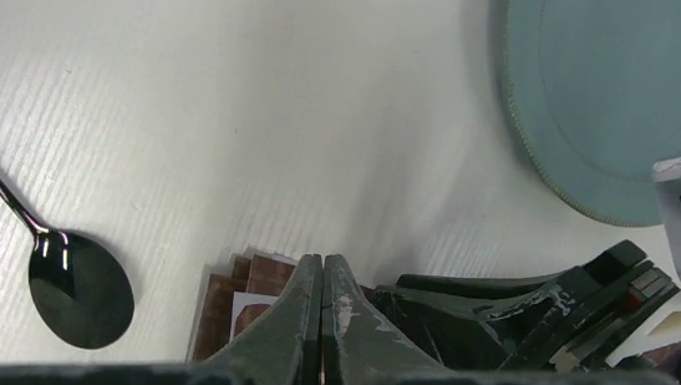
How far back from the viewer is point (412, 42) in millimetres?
276

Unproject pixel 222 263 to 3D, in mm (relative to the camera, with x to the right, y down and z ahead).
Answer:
(-58, 35, 262)

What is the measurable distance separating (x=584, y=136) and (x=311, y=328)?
10.58 inches

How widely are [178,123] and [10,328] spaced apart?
0.118 meters

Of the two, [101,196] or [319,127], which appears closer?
[101,196]

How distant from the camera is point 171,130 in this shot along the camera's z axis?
244 mm

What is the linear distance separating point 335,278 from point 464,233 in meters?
0.198

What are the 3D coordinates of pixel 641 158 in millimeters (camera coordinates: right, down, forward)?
(184, -20, 331)

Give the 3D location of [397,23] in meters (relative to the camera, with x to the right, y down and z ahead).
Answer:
(0.029, -0.085, 0.271)

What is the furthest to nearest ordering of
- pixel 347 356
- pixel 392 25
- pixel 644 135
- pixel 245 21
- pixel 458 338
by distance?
1. pixel 644 135
2. pixel 392 25
3. pixel 245 21
4. pixel 458 338
5. pixel 347 356

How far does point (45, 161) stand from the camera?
0.229 meters

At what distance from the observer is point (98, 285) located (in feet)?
0.763

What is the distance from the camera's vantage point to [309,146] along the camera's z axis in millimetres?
267

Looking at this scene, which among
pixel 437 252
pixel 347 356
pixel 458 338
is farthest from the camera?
pixel 437 252

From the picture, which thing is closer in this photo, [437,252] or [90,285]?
[90,285]

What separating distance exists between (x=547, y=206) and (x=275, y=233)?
0.538ft

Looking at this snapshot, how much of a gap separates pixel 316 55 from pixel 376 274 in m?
0.119

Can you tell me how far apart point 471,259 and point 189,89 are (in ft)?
0.588

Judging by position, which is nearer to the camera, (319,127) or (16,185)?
(16,185)

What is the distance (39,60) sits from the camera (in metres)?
0.222

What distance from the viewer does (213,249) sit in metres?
0.260

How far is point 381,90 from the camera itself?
0.901ft

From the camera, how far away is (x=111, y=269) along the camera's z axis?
234mm
